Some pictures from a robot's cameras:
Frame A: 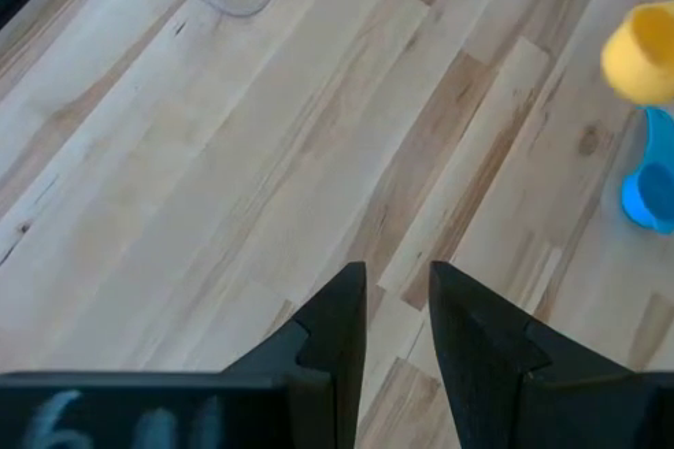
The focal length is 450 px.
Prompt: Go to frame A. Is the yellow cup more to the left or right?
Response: right

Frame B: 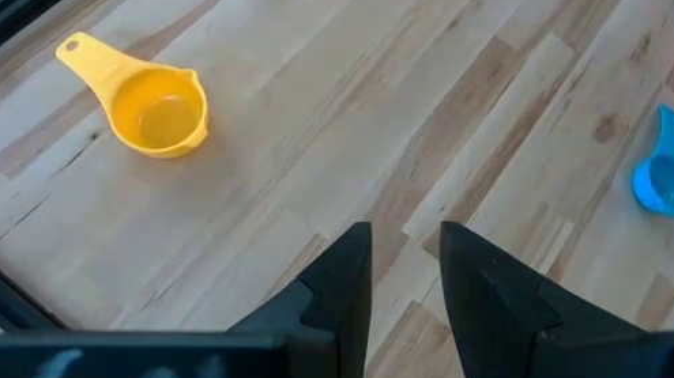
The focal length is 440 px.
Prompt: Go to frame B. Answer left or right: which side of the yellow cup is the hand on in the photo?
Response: right

